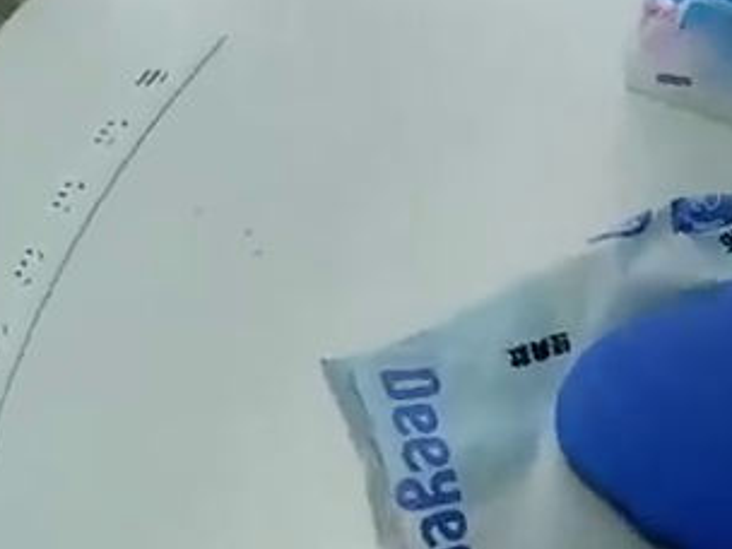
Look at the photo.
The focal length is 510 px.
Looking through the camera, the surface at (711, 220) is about 13.0 centimeters away.
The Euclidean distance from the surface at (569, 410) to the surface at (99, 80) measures 35.0 centimeters.
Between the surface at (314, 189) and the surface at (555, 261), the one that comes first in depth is the surface at (555, 261).
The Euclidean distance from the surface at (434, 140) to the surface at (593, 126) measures 6.1 centimeters.
